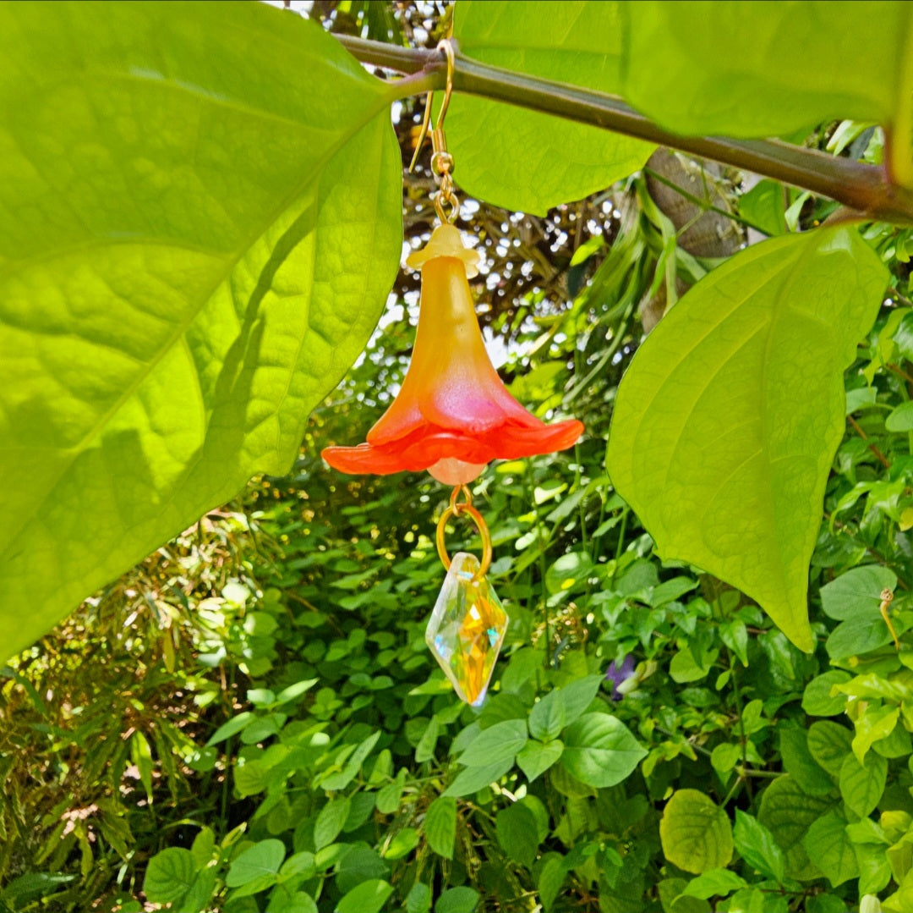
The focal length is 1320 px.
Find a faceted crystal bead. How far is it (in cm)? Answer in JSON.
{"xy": [467, 629], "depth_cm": 20.8}
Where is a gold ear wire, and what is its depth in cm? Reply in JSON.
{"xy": [444, 106], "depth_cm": 17.0}
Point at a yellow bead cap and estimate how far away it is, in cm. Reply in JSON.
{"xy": [445, 249], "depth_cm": 20.4}
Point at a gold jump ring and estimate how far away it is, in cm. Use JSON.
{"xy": [475, 518], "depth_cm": 21.6}
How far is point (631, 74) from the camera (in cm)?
12.5
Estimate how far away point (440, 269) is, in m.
0.204
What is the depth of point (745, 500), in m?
0.189
